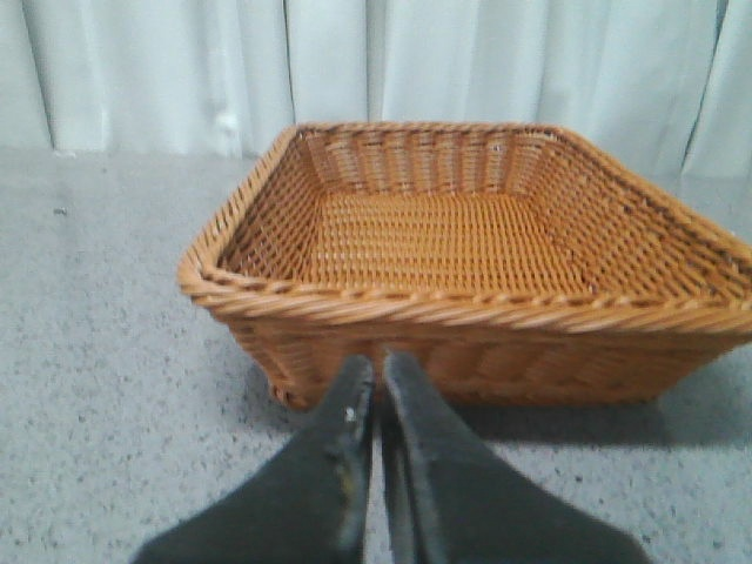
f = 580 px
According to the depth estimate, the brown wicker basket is 37.4 cm from the camera.
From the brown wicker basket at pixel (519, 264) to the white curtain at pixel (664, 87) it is 34.4 cm.
